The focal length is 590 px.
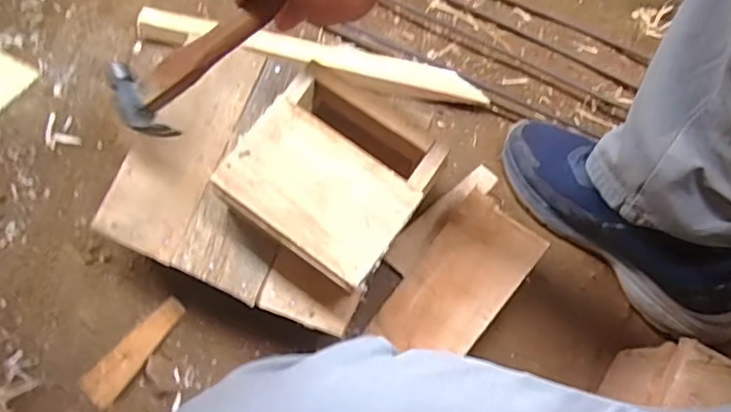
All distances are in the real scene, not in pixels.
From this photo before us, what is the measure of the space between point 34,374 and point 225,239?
0.309 m

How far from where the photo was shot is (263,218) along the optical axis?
49.6 cm

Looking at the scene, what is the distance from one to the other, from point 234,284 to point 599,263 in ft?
1.249

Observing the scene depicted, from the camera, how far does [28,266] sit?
71.2 cm

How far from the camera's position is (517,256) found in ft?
1.930

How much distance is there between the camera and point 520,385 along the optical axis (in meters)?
0.238

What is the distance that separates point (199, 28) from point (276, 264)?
1.072 feet

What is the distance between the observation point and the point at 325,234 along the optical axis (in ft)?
1.611

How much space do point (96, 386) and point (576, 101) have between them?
0.662m

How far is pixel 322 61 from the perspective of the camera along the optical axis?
70.8 cm

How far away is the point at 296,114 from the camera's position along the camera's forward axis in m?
0.516

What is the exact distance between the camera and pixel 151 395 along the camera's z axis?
0.662 metres

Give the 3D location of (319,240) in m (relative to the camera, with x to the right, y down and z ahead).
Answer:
(-0.038, 0.028, 0.490)

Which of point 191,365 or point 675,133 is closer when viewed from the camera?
point 675,133

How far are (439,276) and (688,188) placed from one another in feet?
0.781

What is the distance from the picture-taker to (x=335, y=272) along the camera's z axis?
48.7 centimetres

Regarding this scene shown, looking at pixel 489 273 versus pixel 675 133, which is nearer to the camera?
pixel 675 133

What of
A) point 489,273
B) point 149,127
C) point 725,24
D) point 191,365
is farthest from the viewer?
point 191,365

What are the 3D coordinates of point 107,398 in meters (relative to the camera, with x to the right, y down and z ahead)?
(-0.285, 0.212, 0.657)

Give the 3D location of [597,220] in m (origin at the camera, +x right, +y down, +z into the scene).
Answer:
(0.234, 0.015, 0.600)

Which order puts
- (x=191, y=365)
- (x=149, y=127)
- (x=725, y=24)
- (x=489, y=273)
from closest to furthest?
1. (x=725, y=24)
2. (x=149, y=127)
3. (x=489, y=273)
4. (x=191, y=365)

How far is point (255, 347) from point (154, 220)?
0.180m

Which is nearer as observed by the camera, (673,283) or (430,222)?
(673,283)
